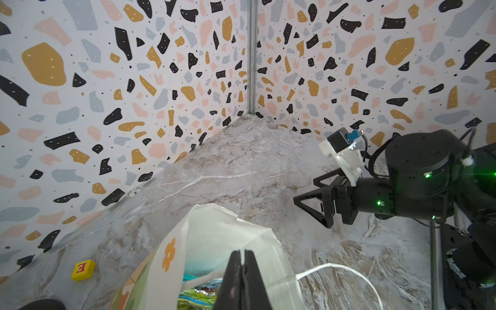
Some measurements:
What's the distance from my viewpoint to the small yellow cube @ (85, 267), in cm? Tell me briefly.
The estimated depth of the small yellow cube @ (85, 267) from the camera is 36.3 cm.
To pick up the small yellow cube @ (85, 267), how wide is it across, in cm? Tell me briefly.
The width of the small yellow cube @ (85, 267) is 4.0 cm.
